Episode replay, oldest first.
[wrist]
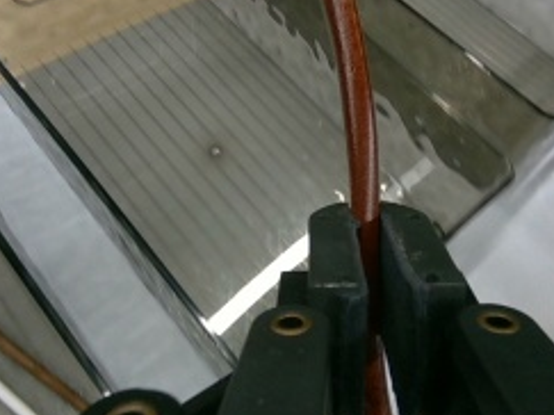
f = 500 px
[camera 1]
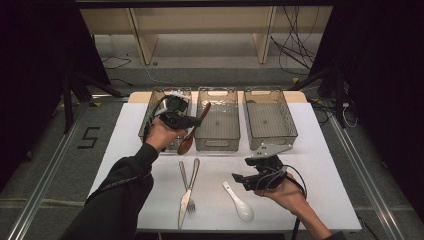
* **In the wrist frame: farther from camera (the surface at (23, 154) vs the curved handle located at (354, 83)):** The surface at (23, 154).
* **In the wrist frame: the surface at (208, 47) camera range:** 13.2 inches.
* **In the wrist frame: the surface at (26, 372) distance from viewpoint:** 9.0 inches.
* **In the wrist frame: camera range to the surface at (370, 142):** 3.5 inches.
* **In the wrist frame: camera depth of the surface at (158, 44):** 13.1 inches.
